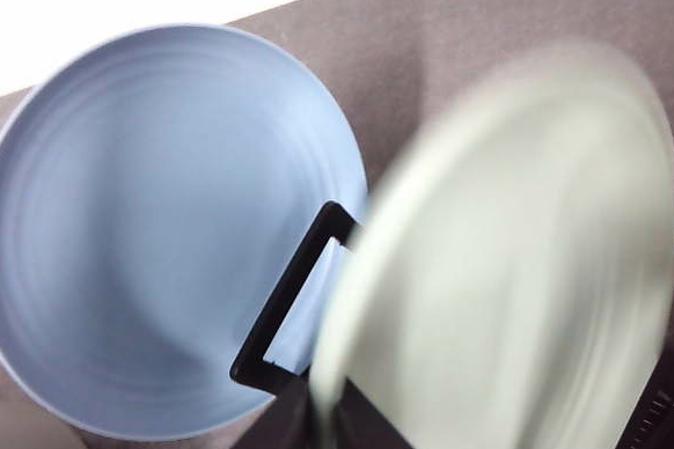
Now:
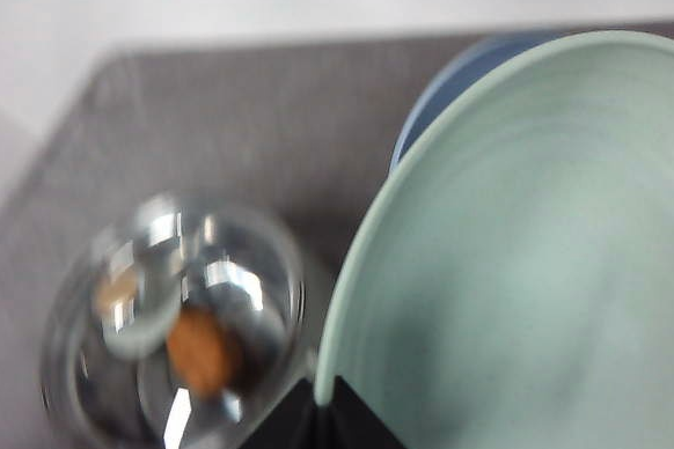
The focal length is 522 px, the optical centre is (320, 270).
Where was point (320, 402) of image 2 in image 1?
on the gripper
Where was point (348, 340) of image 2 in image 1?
moved
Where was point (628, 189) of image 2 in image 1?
out of view
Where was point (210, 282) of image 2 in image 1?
out of view
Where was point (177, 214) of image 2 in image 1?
out of view
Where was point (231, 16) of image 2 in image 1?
out of view
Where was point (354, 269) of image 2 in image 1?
moved
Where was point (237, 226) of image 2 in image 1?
out of view
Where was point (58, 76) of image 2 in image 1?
out of view
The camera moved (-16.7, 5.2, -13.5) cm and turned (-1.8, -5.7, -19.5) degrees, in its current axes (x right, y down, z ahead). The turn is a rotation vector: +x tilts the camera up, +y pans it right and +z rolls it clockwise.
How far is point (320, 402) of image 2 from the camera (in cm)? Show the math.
Same point in image 1: it moves with the camera, so can't triangulate
Estimated depth: about 11.0 cm
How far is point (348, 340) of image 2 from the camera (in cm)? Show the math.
Same point in image 1: it moved, so can't triangulate
Estimated depth: about 12.8 cm
